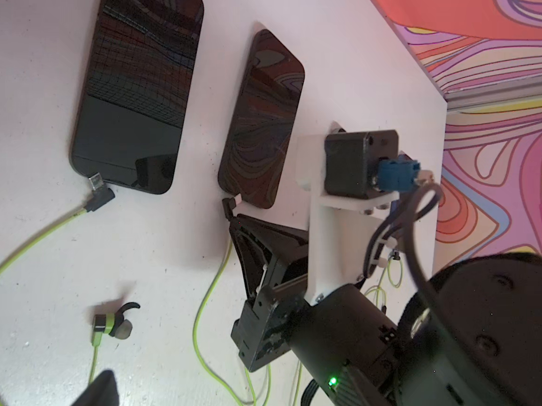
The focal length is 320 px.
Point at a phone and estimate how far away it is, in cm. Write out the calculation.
Pixel: (126, 142)
Edges: (90, 57), (191, 76)
Span in pixels = √((191 - 90)² + (76 - 57)²) = 103 px
Physical span ≈ 7.2 cm
Distance from the camera = focal length × physical span / span in pixels = 320 × 7.2 / 103 = 22.4 cm
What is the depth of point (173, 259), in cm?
24.7
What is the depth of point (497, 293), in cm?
11.7
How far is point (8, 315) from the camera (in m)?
0.177
